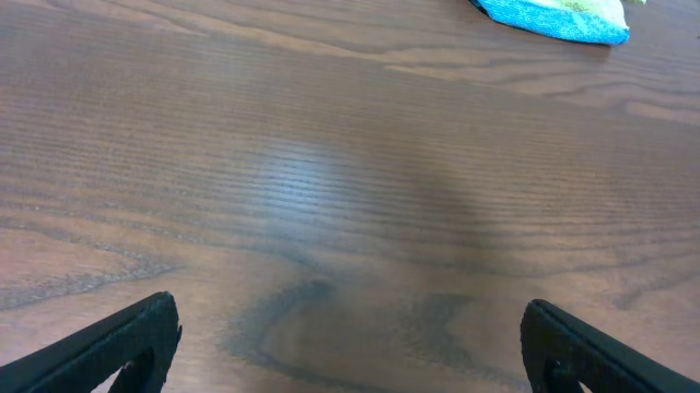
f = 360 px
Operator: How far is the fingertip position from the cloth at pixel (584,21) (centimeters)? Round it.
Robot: Roughly 40 centimetres
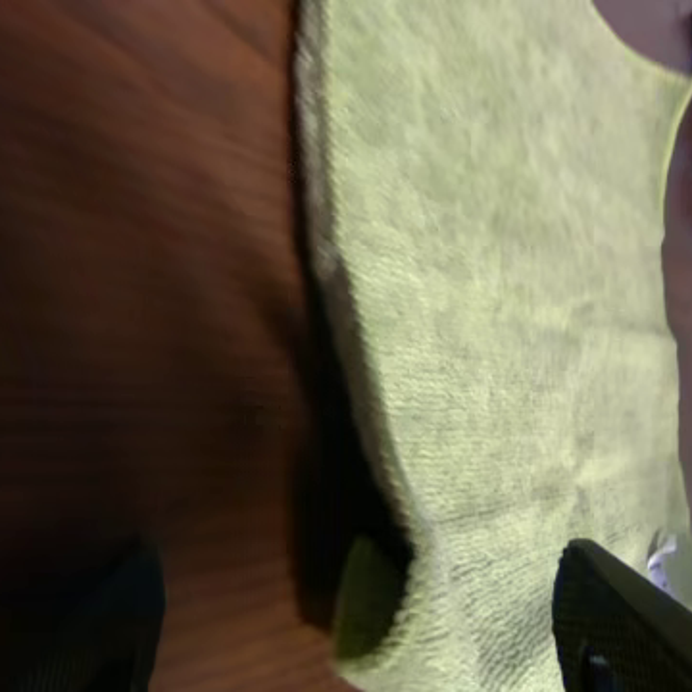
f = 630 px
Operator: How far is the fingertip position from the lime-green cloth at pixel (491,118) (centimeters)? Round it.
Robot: Roughly 16 centimetres
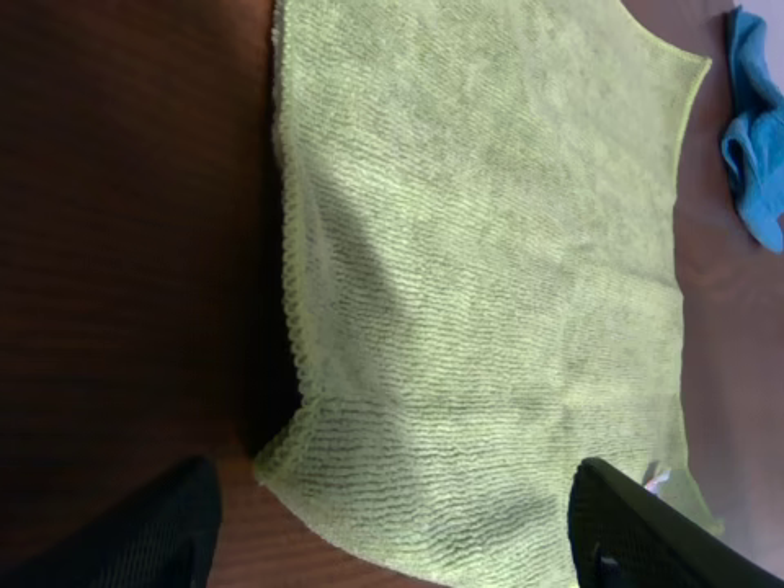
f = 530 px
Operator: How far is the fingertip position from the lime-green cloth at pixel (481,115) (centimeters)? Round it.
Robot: Roughly 14 centimetres
